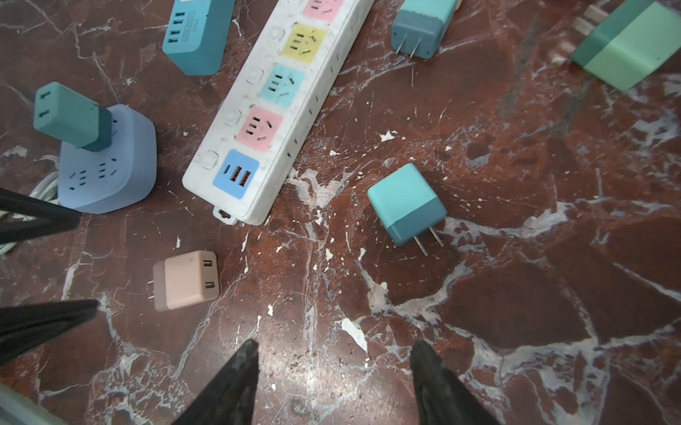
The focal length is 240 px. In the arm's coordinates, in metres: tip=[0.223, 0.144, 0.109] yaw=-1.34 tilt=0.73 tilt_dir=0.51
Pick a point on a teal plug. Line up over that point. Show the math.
Teal plug: at (408, 205)
Going straight down, the gripper lands at: (359, 311)
Offset right in the picture ≈ 0.041 m
Offset up in the picture ≈ 0.073 m
Picture right, in the arm's axes = (cos(yaw), sin(yaw)) = (cos(-1.34), sin(-1.34)) = (0.229, -0.973)
Picture up, in the arm's axes = (-sin(yaw), cos(yaw)) = (0.973, 0.229)
Move = offset right × picture right + offset up × picture up = 0.041 × (0.229, -0.973) + 0.073 × (0.973, 0.229) = (0.080, -0.023) m
Target = tip + move = (0.223, 0.144) + (0.080, -0.023) = (0.303, 0.121) m
Length of the move = √(0.080² + (-0.023)²) = 0.083 m
Lined up before the move (within 0.02 m)? 0.083 ≥ 0.02, so no
